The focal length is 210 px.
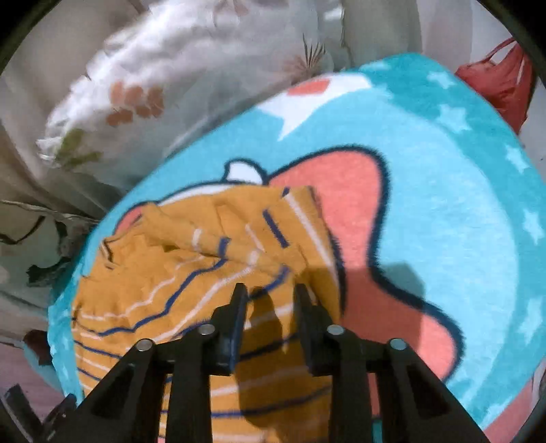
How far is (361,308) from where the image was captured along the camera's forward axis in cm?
13.5

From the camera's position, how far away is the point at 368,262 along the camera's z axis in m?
0.143

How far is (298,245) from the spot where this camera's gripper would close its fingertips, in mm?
36

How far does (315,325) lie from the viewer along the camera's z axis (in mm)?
83

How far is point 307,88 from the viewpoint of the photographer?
8.80 inches

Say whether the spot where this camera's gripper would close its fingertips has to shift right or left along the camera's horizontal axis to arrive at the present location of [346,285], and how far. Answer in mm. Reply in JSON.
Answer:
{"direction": "right", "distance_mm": 56}

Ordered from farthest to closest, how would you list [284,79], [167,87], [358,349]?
1. [284,79]
2. [167,87]
3. [358,349]

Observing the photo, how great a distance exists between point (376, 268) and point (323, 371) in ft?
0.324

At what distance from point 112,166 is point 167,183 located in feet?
0.353

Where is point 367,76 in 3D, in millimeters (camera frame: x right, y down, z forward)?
(136, -221, 207)

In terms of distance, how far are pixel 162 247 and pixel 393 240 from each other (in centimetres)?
21.0

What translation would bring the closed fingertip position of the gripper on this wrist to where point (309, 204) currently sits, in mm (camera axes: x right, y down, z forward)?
(28, -58, 21)

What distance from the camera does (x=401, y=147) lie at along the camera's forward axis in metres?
0.156

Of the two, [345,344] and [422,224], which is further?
[422,224]

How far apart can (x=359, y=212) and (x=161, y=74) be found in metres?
0.251

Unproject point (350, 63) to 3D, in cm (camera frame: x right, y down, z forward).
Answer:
(13.0, -27.4, 23.3)

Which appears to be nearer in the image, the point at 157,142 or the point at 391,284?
the point at 391,284

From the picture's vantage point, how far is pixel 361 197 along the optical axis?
16.0 centimetres

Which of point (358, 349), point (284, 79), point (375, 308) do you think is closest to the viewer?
point (358, 349)

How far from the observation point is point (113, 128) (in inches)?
7.35

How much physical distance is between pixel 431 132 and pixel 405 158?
2.32 inches

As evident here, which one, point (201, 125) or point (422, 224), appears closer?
point (422, 224)

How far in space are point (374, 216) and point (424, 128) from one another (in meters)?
0.126

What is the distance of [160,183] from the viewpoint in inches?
10.41

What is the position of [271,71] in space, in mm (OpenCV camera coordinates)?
(2, -211, 212)

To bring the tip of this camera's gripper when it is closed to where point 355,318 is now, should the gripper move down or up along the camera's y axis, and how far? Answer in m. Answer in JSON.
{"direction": "down", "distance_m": 0.025}

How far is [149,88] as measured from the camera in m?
0.166
